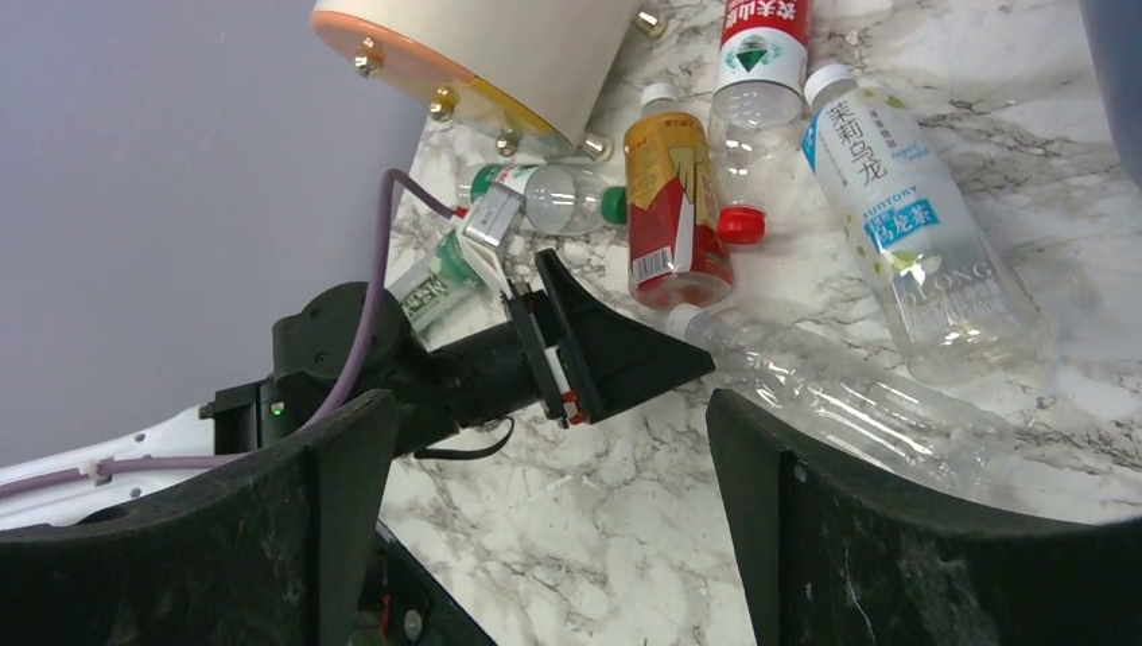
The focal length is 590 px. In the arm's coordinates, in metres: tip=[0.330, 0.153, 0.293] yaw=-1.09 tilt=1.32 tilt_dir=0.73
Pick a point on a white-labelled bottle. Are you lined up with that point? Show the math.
White-labelled bottle: pixel (964, 316)
Going straight down, the gripper lands at: (883, 472)
Gap right in the picture ≈ 0.066 m
Gap up in the picture ≈ 0.064 m
Picture right, in the arm's axes = (cos(yaw), sin(yaw)) = (cos(-1.09), sin(-1.09)) = (0.462, -0.887)
Picture up, in the arm's axes = (-sin(yaw), cos(yaw)) = (0.887, 0.462)
Move = gap right × picture right + gap up × picture up = 0.066 × (0.462, -0.887) + 0.064 × (0.887, 0.462) = (0.087, -0.029) m
Goal = tip + move = (0.330, 0.153) + (0.087, -0.029) = (0.417, 0.124) m
Distance to move = √(0.087² + (-0.029)²) = 0.092 m
Lined up (within 0.02 m)? 0.092 ≥ 0.02, so no
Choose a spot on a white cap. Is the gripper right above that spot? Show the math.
White cap: pixel (834, 73)
Going straight down, the gripper lands at: (883, 472)
Gap right in the picture ≈ 0.027 m (measured parallel to the ground, though from here the point appears left of the landing spot)
Gap up in the picture ≈ 0.245 m
Picture right, in the arm's axes = (cos(yaw), sin(yaw)) = (cos(-1.09), sin(-1.09)) = (0.462, -0.887)
Picture up, in the arm's axes = (-sin(yaw), cos(yaw)) = (0.887, 0.462)
Move = gap right × picture right + gap up × picture up = 0.027 × (0.462, -0.887) + 0.245 × (0.887, 0.462) = (0.230, 0.089) m
Goal = tip + move = (0.330, 0.153) + (0.230, 0.089) = (0.560, 0.242) m
Distance to move = √(0.230² + 0.089²) = 0.247 m
Lined up (within 0.02 m)? 0.247 ≥ 0.02, so no
